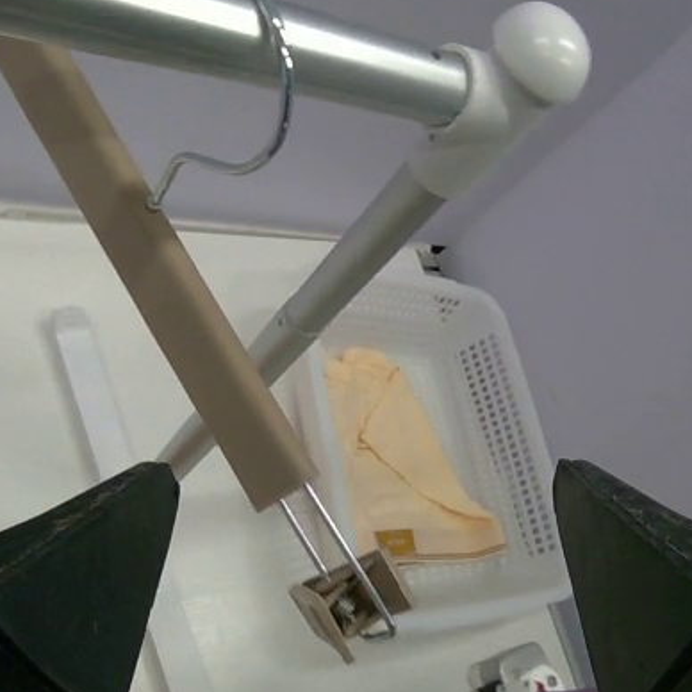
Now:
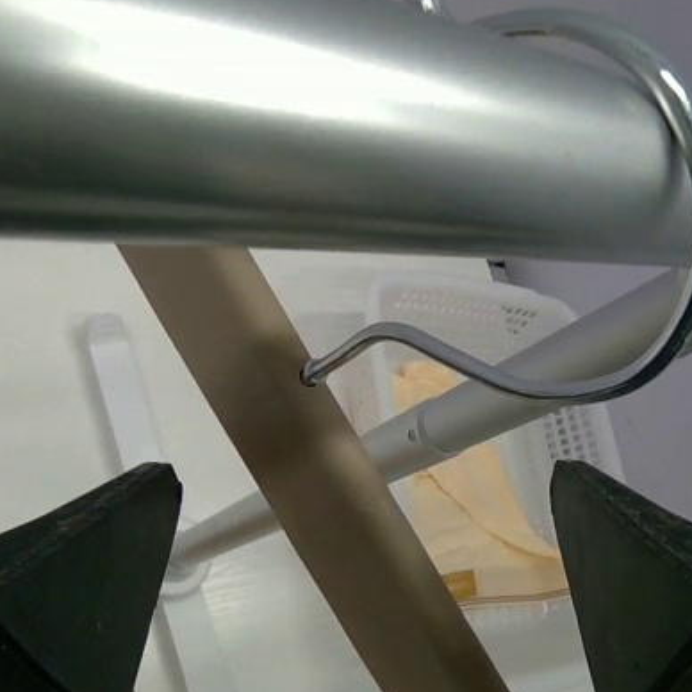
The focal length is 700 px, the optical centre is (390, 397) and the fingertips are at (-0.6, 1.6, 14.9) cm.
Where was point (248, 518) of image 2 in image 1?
[186, 440]
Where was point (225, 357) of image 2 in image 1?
[105, 205]
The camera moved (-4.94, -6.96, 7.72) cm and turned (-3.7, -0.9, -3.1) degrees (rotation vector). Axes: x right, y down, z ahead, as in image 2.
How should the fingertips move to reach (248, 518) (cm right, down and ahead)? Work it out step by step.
Same point in image 1: (186, 440)
Lens distortion: small
Corrected for the turn = (186, 440) rotated by (3.7, 0.9, 3.1) degrees = (197, 384)
Disparity in y = 384 - 518 = -134 px
Pixels from centre = 384 - 397 = -13 px
Depth = (focal length × move down - pixels from centre × move ahead) / disparity = (700 × (-6.96) - (-13) × 7.72) / (-134) = (-4872 - (-100.36)) / (-134) = -4771.64 / (-134) = 35.6 cm
Right of the camera = (x - centre x) × depth / focal length = (248 - 390) × 35.6 / 700 = -7.2 cm
Down from the camera = (y - centre y) × depth / focal length = (518 - 397) × 35.6 / 700 = 6.2 cm
Offset = (right, down, depth) - fingertips = (-7.2, 6.2, 35.6) - (-0.6, 1.6, 14.9) = (-6.6, 4.6, 20.7) cm
If I closed now, would that point be between the fingertips? no
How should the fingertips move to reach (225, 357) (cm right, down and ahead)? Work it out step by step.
Same point in image 1: (105, 205)
Lens distortion: small
Corrected for the turn = (105, 205) rotated by (3.7, 0.9, 3.1) degrees = (124, 142)
Disparity in y = 142 - 357 = -215 px
Pixels from centre = 142 - 397 = -255 px
Depth = (focal length × move down - pixels from centre × move ahead) / disparity = (700 × (-6.96) - (-255) × 7.72) / (-215) = (-4872 - (-1968.6)) / (-215) = -2903.4 / (-215) = 13.5 cm
Right of the camera = (x - centre x) × depth / focal length = (225 - 390) × 13.5 / 700 = -3.2 cm
Down from the camera = (y - centre y) × depth / focal length = (357 - 397) × 13.5 / 700 = -0.8 cm
Offset = (right, down, depth) - fingertips = (-3.2, -0.8, 13.5) - (-0.6, 1.6, 14.9) = (-2.6, -2.4, -1.4) cm
If I closed now, would that point be between the fingertips? no
